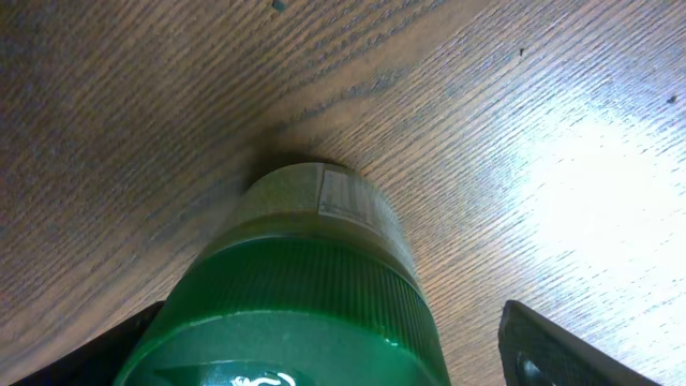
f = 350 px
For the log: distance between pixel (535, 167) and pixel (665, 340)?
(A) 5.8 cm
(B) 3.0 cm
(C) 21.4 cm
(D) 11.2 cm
(D) 11.2 cm

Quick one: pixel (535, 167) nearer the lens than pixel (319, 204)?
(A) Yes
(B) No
(B) No

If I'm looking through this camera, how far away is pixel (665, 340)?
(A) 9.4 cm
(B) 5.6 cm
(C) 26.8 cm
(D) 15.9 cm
(D) 15.9 cm

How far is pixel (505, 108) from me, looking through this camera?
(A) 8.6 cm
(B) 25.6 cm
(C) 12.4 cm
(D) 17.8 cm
(C) 12.4 cm

